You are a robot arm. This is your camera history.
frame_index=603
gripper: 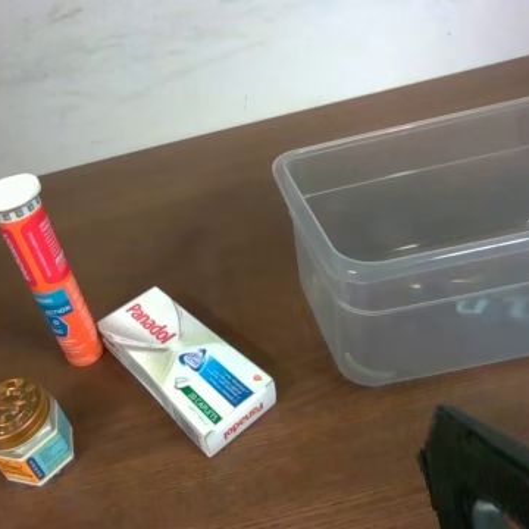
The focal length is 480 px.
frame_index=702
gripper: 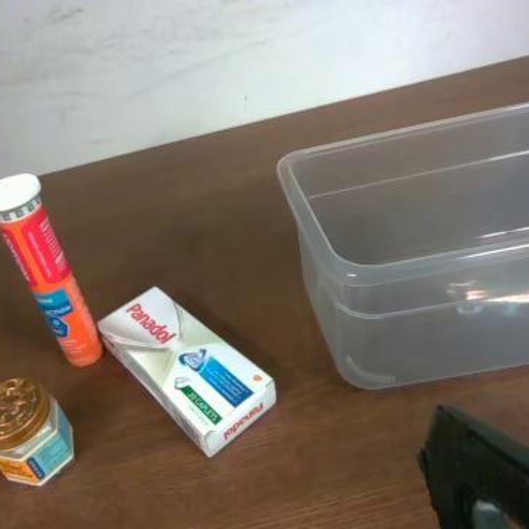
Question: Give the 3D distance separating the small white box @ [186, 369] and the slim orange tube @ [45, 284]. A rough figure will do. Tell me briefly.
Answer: That's roughly 98 millimeters.

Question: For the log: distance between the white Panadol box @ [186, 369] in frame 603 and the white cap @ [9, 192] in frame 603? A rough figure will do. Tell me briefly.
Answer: I get 140 millimeters.

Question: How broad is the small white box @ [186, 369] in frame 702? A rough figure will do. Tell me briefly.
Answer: The small white box @ [186, 369] in frame 702: about 53 millimeters.

